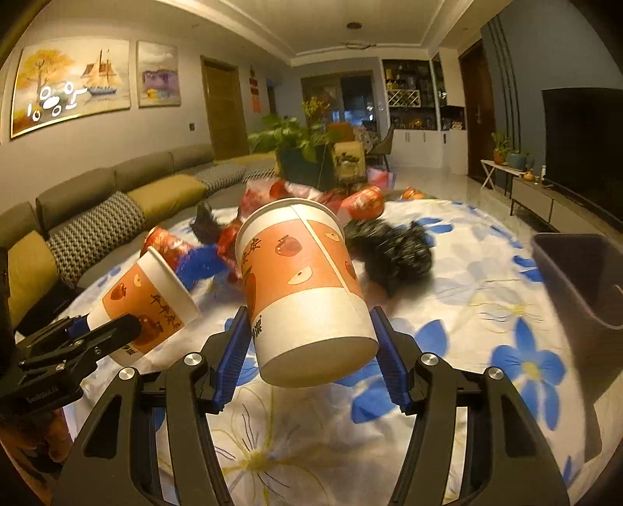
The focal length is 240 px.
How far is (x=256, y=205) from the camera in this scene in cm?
31.3

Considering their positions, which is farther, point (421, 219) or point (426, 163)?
point (426, 163)

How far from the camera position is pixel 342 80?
408.6cm

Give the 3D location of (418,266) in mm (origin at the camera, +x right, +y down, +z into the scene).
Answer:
(103, 10, 212)

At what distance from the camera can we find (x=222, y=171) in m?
2.067

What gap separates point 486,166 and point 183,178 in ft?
11.795

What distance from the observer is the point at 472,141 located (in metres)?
3.170

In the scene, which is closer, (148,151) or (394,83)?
(148,151)

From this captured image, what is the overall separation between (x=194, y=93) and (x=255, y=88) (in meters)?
1.706

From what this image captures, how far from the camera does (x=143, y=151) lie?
1.651 meters

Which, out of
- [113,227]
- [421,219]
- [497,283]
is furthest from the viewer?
[113,227]

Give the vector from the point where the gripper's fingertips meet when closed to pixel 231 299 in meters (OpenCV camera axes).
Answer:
(-0.096, 0.016, 0.145)

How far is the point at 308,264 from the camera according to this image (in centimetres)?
10.0

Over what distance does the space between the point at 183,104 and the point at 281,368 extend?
291.4cm

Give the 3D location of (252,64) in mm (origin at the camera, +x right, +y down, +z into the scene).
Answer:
(-1027, -3408, 3197)

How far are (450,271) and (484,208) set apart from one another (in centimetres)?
245.0

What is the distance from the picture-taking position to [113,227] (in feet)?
3.361

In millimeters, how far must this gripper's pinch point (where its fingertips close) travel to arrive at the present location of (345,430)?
85

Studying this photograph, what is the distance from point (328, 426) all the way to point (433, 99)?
17.653 feet

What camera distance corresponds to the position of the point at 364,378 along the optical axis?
162 mm

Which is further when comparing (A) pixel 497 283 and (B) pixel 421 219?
(B) pixel 421 219

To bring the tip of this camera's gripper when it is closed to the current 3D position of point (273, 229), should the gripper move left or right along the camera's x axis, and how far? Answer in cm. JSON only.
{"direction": "left", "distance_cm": 1.9}

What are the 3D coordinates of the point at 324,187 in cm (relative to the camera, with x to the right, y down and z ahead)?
(4.5, -21.1, 73.3)

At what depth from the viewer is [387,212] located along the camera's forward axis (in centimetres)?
45.5

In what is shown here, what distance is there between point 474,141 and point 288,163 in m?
4.098

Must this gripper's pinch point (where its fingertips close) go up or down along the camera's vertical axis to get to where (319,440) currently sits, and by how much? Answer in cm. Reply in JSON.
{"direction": "down", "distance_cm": 8.9}

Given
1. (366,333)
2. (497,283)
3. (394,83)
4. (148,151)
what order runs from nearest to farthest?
1. (366,333)
2. (497,283)
3. (148,151)
4. (394,83)
